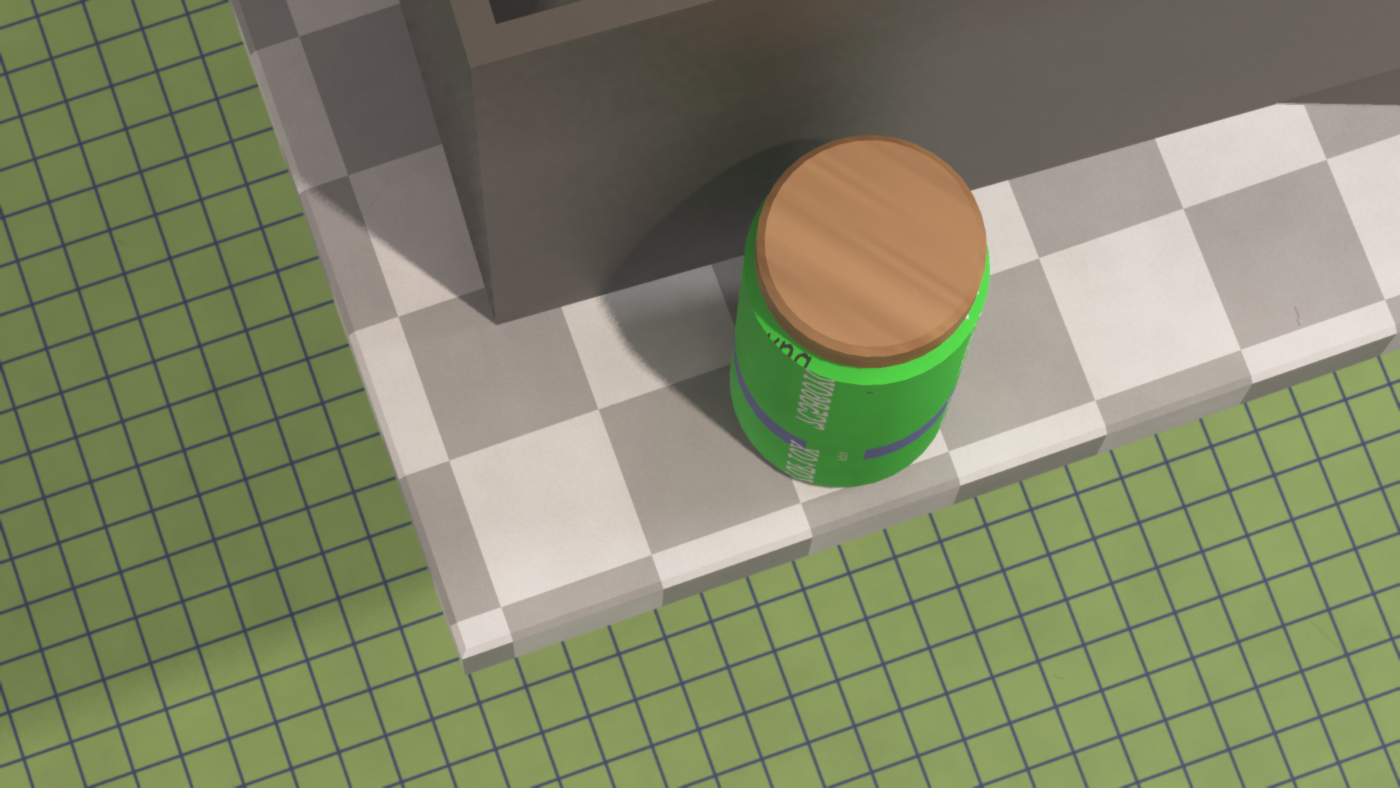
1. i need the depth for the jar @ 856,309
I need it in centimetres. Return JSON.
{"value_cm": 96.1}
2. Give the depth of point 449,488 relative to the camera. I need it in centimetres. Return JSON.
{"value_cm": 109.1}
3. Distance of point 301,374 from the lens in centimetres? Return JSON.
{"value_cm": 206.7}
